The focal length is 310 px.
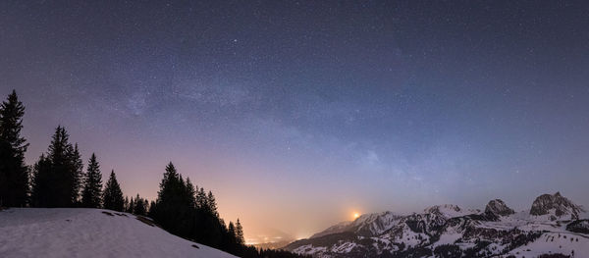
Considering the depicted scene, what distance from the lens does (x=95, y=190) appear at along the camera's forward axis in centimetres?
7456

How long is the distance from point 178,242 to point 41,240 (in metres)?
15.6

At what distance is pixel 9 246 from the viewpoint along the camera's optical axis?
65.6 feet

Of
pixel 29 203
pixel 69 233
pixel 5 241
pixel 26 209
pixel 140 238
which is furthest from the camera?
pixel 29 203

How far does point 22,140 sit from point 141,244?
3755 centimetres

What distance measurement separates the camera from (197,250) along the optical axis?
35906 mm

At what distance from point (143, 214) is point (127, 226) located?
42909 mm

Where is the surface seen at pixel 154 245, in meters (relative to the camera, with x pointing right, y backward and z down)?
(-13.78, -30.48, 11.51)

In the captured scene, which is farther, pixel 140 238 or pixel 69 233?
pixel 140 238

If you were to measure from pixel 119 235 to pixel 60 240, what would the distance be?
6626 mm

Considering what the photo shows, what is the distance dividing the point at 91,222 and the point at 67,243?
9952 millimetres

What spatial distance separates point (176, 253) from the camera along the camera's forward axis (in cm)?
3064

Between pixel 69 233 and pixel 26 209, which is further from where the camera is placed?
pixel 26 209

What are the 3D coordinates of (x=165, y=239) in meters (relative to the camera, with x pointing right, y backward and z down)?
(-14.68, -35.19, 12.62)

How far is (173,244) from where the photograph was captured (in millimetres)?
34156

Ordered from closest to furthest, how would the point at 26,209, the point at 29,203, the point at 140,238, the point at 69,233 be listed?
the point at 69,233 < the point at 140,238 < the point at 26,209 < the point at 29,203

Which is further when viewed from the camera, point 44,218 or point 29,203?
point 29,203

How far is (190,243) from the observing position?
39000mm

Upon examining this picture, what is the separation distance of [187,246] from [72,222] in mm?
11737

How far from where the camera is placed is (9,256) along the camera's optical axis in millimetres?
18453

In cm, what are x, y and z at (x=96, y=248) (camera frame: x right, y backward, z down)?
(-1526, -2388, 924)

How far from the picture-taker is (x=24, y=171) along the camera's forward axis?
52875 mm

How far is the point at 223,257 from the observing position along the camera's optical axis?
3772 cm
